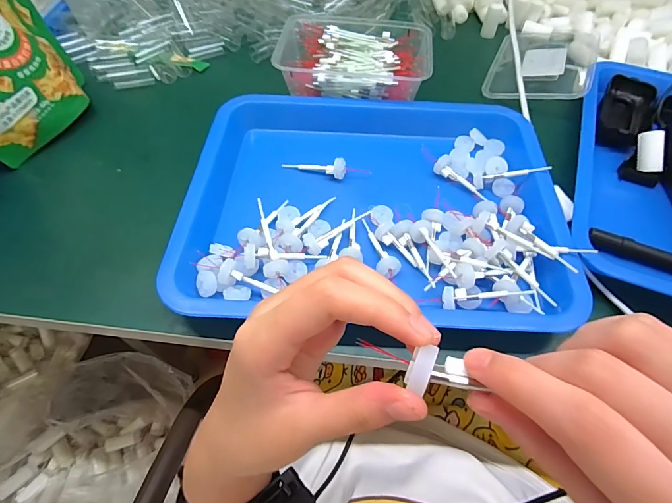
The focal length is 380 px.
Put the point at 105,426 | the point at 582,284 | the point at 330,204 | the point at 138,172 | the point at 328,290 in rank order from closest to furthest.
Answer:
the point at 328,290, the point at 582,284, the point at 330,204, the point at 138,172, the point at 105,426

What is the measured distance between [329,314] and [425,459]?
0.327 metres

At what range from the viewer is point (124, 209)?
15.34 inches

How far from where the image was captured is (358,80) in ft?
1.347

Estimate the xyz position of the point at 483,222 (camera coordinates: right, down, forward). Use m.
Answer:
(0.124, -0.024, 0.314)

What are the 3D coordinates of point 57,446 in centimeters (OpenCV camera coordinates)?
(-44.3, 31.0, 61.8)

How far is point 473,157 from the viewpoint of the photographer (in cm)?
39.6

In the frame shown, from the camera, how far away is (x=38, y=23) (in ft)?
1.404

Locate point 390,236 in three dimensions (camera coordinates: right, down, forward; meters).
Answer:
(0.049, -0.014, 0.334)

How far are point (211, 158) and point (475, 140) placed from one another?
10.85 inches

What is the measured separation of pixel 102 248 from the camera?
0.370 m

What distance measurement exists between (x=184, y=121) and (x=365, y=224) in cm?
28.2

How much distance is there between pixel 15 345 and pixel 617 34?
3.560 ft

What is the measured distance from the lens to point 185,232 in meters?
0.317

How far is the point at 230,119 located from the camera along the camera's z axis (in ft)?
1.282

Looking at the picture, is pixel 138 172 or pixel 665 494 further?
pixel 138 172

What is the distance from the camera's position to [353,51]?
0.445 meters

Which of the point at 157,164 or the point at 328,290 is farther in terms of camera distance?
the point at 157,164

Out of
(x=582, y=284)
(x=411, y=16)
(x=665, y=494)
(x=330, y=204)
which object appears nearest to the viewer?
(x=665, y=494)

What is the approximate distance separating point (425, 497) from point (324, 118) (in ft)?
1.300

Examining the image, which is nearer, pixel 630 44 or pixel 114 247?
pixel 114 247

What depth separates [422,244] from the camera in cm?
33.2

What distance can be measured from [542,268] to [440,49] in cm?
36.7
